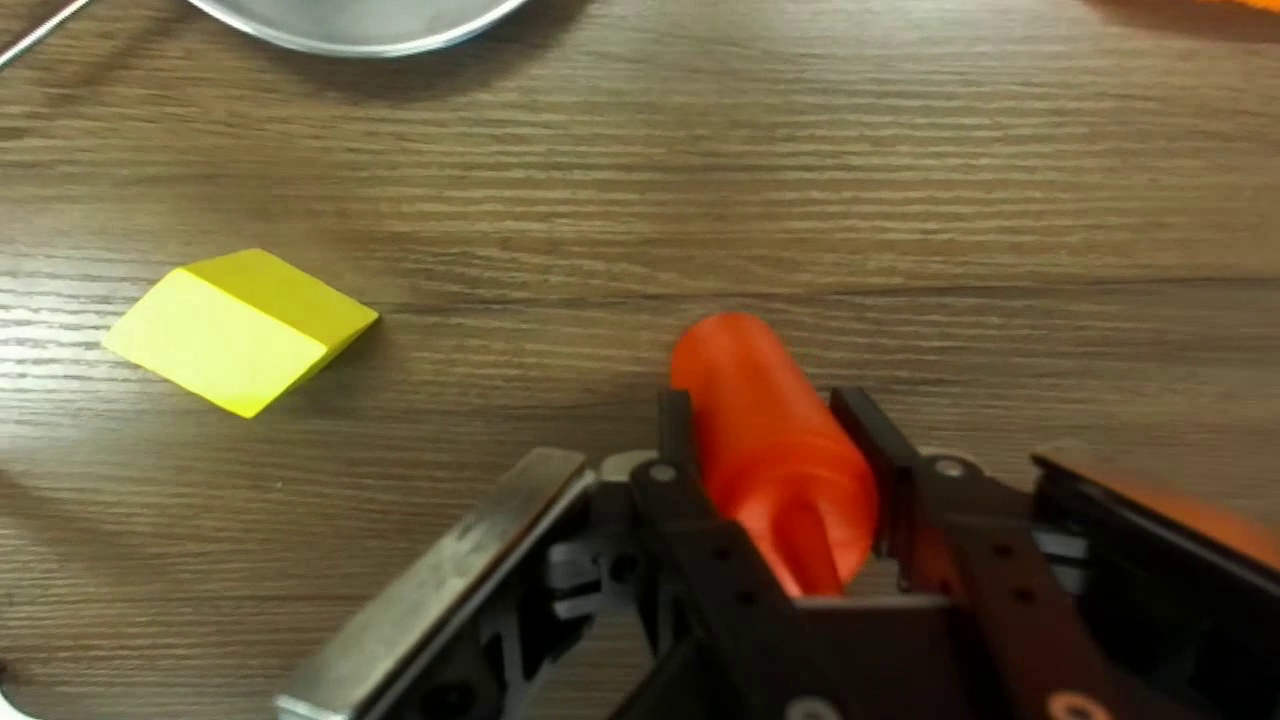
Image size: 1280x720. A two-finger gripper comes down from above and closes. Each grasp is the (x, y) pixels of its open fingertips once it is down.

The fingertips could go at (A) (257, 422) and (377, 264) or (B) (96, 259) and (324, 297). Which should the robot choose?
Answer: A

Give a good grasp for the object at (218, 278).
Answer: [[213, 409], [327, 220]]

